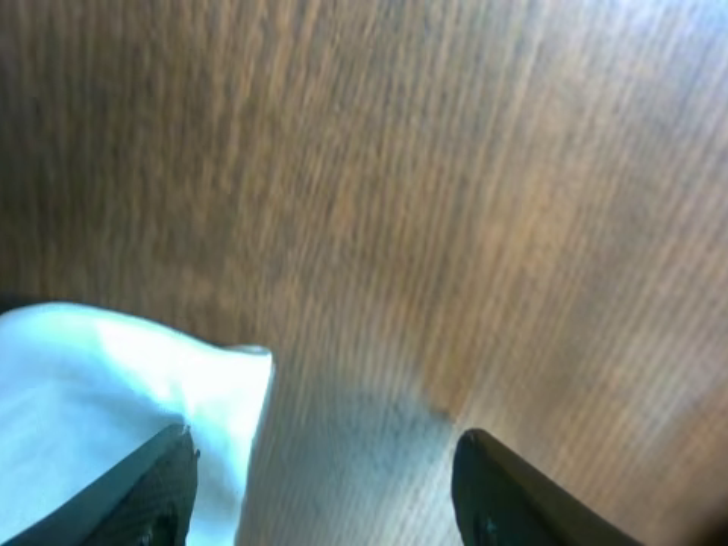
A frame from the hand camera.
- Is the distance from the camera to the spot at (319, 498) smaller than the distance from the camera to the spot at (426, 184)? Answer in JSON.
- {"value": false}
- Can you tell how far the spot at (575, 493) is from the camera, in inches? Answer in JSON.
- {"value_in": 4.6}
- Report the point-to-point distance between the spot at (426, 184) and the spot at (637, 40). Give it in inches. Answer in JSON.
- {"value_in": 1.3}
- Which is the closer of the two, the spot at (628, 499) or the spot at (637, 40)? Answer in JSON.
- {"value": "spot at (637, 40)"}
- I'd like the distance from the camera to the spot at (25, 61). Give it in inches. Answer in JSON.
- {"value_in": 2.5}
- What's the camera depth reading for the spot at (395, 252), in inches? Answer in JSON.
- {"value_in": 3.2}
